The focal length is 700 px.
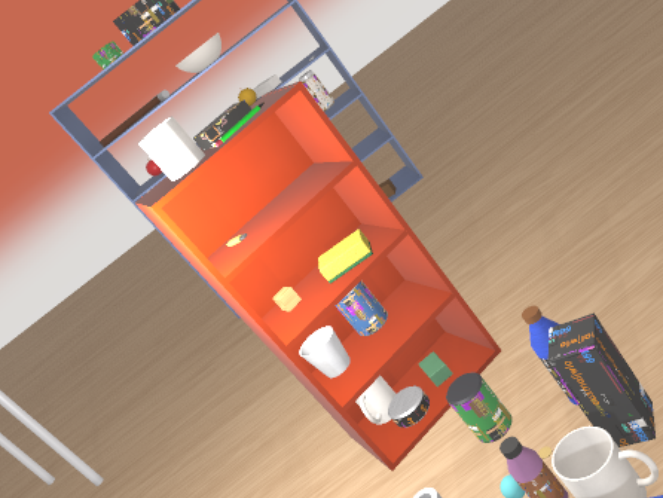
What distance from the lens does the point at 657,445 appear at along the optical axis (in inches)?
38.94

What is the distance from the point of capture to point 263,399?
192.7 cm

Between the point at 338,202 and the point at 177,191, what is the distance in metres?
0.410

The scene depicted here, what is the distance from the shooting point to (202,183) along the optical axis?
133.9 centimetres

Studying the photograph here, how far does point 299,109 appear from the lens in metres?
1.260

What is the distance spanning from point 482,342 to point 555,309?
163 mm

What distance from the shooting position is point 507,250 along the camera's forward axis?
67.22 inches

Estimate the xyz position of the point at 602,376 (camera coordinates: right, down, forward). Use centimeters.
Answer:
(38.2, 18.0, 96.1)

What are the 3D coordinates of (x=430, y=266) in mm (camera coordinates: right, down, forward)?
(191, 34, 1335)

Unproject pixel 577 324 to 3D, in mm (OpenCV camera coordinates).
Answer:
(358, 110, 995)

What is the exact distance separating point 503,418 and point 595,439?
247mm

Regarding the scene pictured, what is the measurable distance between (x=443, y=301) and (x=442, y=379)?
18.9 cm

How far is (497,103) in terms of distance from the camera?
2623 mm

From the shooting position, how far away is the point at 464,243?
1.888 m

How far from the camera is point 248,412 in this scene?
1.921 m

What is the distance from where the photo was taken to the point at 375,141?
8.264ft
